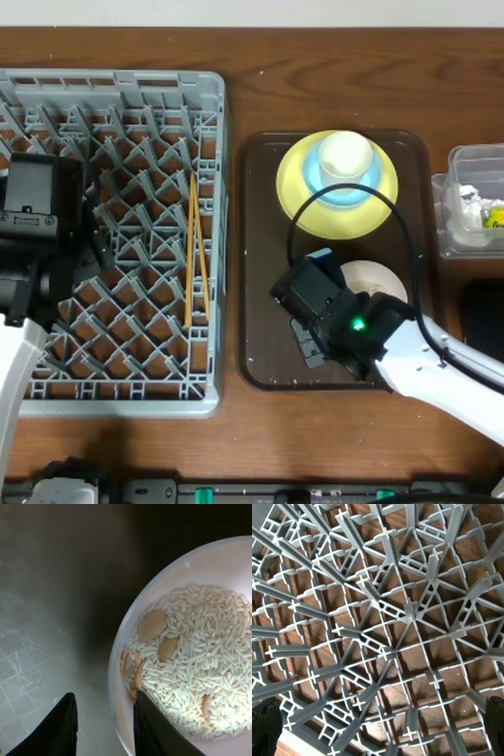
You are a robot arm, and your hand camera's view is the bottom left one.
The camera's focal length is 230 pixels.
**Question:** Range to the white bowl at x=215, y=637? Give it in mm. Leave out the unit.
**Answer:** 133

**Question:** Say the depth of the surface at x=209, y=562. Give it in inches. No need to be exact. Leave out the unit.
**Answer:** 4

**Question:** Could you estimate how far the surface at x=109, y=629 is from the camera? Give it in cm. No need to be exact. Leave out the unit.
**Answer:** 14

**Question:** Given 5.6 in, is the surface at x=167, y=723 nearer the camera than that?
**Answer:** Yes.

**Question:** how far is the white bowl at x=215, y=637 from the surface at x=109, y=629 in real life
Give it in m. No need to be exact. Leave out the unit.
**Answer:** 0.06

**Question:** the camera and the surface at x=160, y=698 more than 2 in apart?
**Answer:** Yes.

